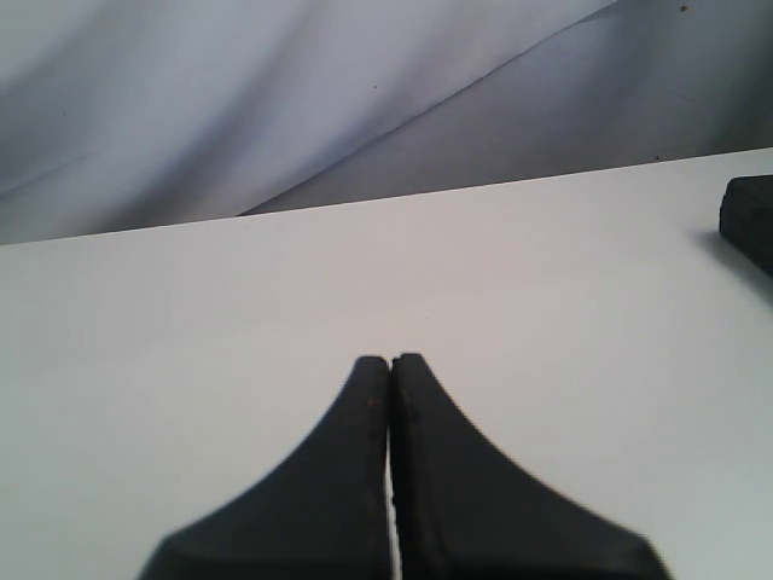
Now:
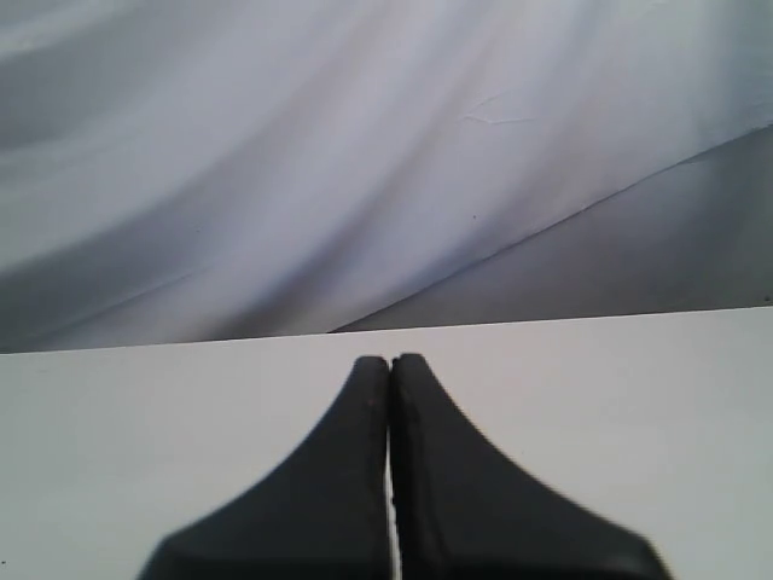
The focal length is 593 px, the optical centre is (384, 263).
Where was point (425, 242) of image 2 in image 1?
[326, 116]
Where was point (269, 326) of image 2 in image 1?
[166, 216]
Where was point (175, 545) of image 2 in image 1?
on the gripper
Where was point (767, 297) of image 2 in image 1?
[656, 156]
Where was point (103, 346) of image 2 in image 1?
out of view
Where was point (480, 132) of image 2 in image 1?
out of view
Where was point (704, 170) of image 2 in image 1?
[602, 29]
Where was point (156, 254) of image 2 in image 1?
[22, 142]
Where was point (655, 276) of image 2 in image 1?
[554, 141]
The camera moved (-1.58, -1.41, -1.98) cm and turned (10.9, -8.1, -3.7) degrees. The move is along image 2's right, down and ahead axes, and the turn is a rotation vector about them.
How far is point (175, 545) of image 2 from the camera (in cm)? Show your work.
Match in image 1: it moves with the camera, so can't triangulate
Depth ≈ 5.6 cm
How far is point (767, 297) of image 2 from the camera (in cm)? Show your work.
Match in image 1: (656, 156)
Lens distortion: small
With the camera's turn undone = (656, 156) rotated by (-10.9, 8.1, 3.7) degrees = (764, 288)
Shift in y = 288 − 297 = -9 px, too small to triangulate
Depth ≈ 104.1 cm
